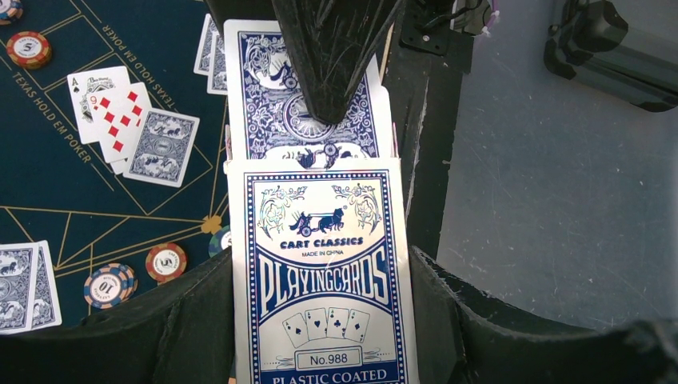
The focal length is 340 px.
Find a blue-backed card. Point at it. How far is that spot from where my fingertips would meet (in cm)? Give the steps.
Where the fingertips would meet: at (325, 251), depth ≈ 14.8 cm
Blue-backed card: at (161, 155), depth ≈ 39.4 cm
Ahead = object depth − fingertip depth = 39.4 − 14.8 = 24.6 cm
Right of the fingertips ≈ -20.4 cm
Down from the fingertips ≈ -7.0 cm
Straight-line distance = √(ahead² + right² + down²) = √(24.6² + (-20.4)² + (-7.0)²) = 32.7 cm
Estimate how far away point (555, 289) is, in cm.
45.0
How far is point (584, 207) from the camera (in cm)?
48.6
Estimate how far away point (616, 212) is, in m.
0.49
